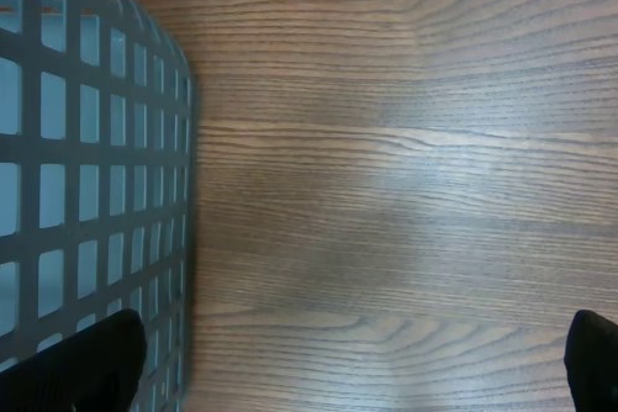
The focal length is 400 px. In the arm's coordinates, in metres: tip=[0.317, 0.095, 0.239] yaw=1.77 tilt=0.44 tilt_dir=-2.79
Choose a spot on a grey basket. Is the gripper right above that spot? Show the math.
Grey basket: at (73, 86)
Where the gripper would land: (369, 225)
Offset right in the image ≈ -0.138 m
Offset up in the image ≈ 0.081 m
Image right, in the arm's axes = (cos(yaw), sin(yaw)) = (cos(1.77), sin(1.77)) = (-0.198, 0.980)
Image up, in the arm's axes = (-sin(yaw), cos(yaw)) = (-0.980, -0.198)
Move = offset right × image right + offset up × image up = -0.138 × (-0.198, 0.980) + 0.081 × (-0.980, -0.198) = (-0.052, -0.151) m
Target = tip + move = (0.317, 0.095) + (-0.052, -0.151) = (0.265, -0.056) m
Distance to move = √((-0.052)² + (-0.151)²) = 0.160 m
Lined up (within 0.02 m)? 0.160 ≥ 0.02, so no
